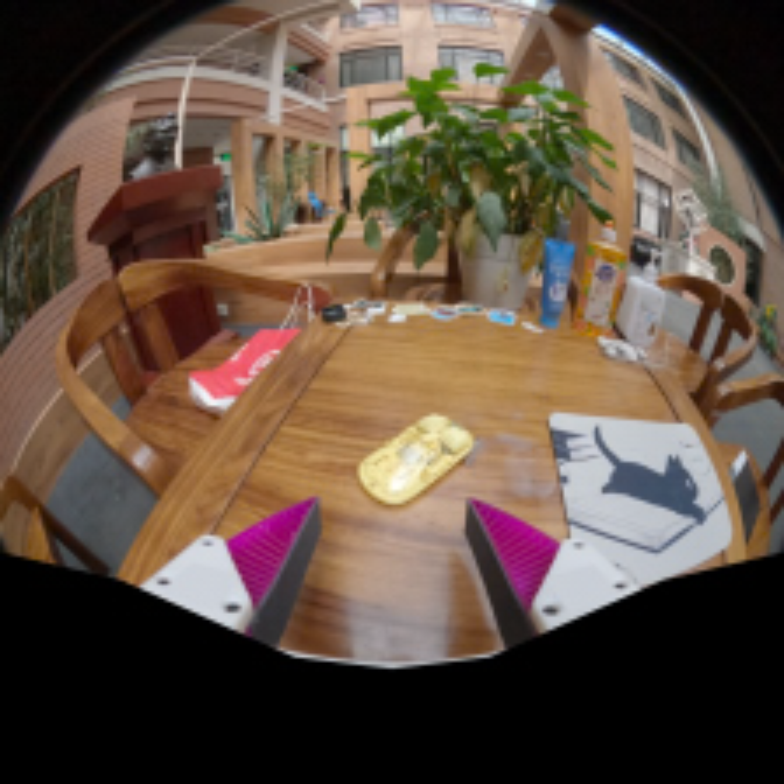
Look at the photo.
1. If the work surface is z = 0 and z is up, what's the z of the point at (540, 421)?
0 mm
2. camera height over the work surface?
210 mm
